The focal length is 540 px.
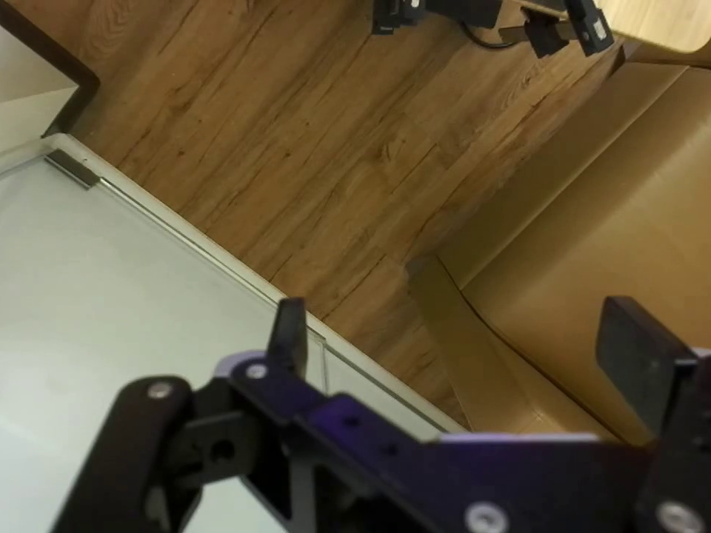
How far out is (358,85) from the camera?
121.3 cm

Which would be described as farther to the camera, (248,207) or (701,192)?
(248,207)

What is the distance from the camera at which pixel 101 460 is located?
0.09 metres

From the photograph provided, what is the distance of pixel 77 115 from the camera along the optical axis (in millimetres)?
1171

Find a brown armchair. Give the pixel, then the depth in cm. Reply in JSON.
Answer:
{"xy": [655, 215], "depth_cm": 89.4}

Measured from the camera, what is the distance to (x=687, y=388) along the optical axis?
0.360 ft

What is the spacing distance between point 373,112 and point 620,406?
795 mm

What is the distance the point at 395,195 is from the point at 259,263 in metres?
0.38

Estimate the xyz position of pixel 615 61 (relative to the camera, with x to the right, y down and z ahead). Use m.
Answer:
(0.587, -0.466, 1.231)

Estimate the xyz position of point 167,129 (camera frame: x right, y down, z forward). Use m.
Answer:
(-0.419, -0.306, 1.209)

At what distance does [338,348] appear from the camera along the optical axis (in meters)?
1.41

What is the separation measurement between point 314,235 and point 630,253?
0.71 meters

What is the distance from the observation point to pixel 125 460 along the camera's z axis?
0.293 feet

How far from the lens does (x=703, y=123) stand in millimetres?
875

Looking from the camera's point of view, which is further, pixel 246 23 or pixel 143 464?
pixel 246 23

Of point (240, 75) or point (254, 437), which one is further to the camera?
point (240, 75)

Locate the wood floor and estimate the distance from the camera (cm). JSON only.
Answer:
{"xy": [292, 147], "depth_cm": 125.1}

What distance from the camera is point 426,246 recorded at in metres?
1.36

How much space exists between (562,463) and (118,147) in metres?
1.29
